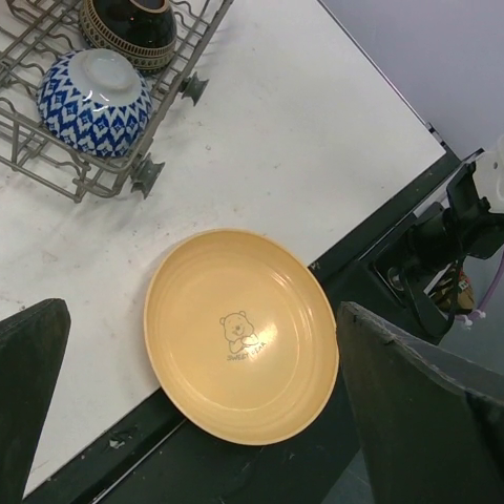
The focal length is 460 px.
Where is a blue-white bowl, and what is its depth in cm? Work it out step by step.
Position in the image: (93, 99)
Edge pixels: (65, 141), (126, 59)
Span in the image = sqrt((126 - 65)^2 + (141 - 59)^2) = 102 px
Physical span: about 9.9 cm
Distance = focal length * physical span / span in the image = 460 * 9.9 / 102 = 44.6 cm
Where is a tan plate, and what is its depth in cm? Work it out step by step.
Position in the image: (239, 315)
Edge pixels: (165, 260), (318, 413)
Span in the image = sqrt((318 - 165)^2 + (413 - 260)^2) = 216 px
Physical span: about 19.6 cm
Distance = focal length * physical span / span in the image = 460 * 19.6 / 216 = 41.7 cm
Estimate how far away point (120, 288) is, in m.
0.409
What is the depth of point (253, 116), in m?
0.576
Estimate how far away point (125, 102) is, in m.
0.425
